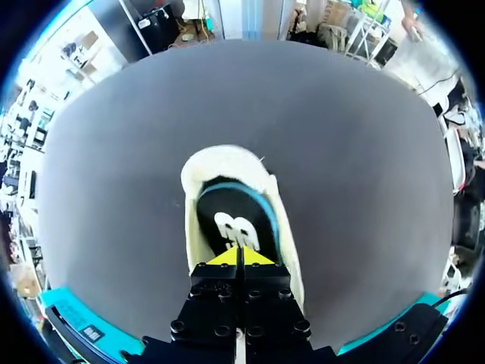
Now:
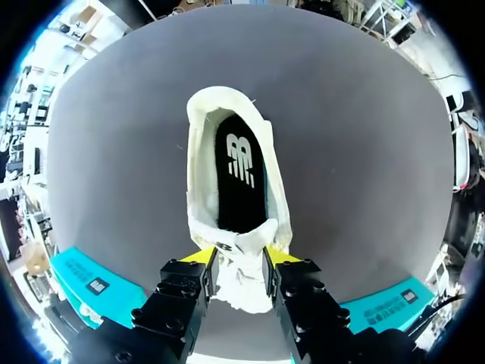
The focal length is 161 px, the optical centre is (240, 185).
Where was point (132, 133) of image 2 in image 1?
[126, 181]
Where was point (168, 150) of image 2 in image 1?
[164, 205]
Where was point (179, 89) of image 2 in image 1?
[176, 137]
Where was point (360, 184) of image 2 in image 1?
[369, 225]
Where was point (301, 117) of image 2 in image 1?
[306, 164]
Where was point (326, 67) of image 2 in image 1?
[325, 106]
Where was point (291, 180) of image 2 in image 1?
[299, 234]
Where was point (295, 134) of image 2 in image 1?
[301, 184]
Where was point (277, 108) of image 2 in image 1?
[281, 157]
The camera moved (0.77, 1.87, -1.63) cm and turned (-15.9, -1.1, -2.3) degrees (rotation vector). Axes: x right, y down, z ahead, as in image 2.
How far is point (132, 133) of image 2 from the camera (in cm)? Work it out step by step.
Match in image 1: (126, 181)
Lens distortion: too large to triangulate
Depth ≈ 22.3 cm
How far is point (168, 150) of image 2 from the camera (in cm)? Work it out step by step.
Match in image 1: (164, 205)
Lens distortion: too large to triangulate
Depth ≈ 22.1 cm
